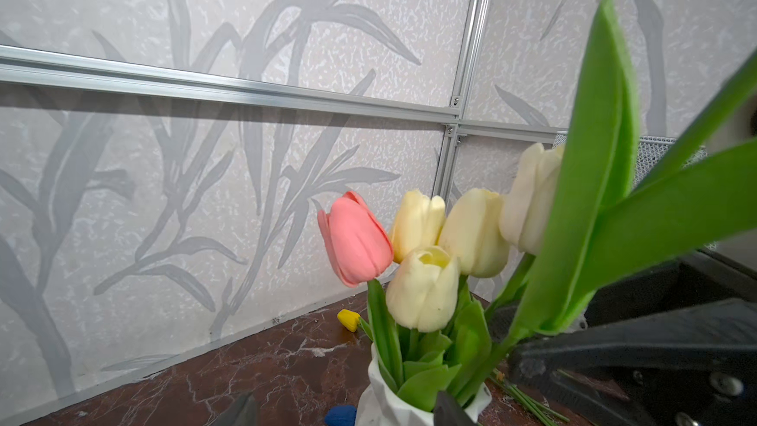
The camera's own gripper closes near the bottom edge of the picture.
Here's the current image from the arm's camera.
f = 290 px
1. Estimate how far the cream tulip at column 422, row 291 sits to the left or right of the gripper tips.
0.038 m to the right
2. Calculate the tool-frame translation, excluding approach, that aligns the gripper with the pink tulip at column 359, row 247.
0.009 m to the right / 0.020 m up
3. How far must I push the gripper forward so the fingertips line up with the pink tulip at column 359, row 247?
0.067 m
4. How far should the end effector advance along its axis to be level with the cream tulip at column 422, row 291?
0.052 m
